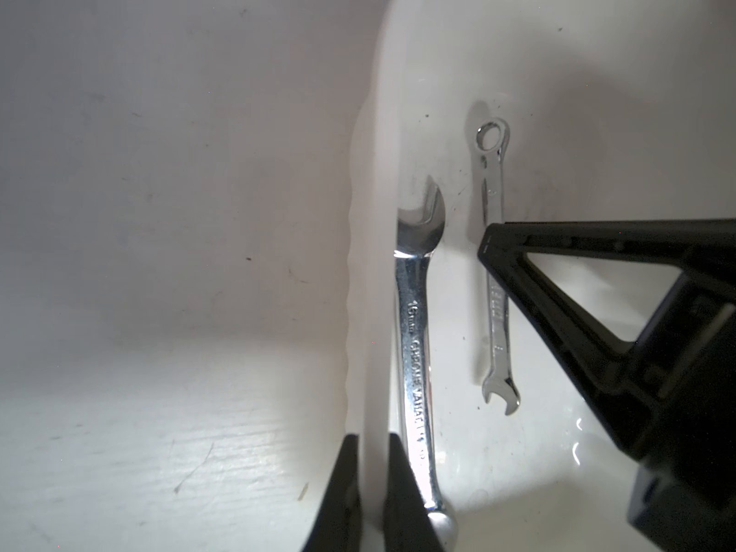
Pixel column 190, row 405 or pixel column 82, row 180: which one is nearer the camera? Pixel column 82, row 180.
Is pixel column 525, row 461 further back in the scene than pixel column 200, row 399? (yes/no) Yes.
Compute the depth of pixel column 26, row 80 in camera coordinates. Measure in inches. Around 3.6 inches.
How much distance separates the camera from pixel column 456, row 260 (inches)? Around 6.0 inches.
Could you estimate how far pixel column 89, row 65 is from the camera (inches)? Around 3.8 inches.
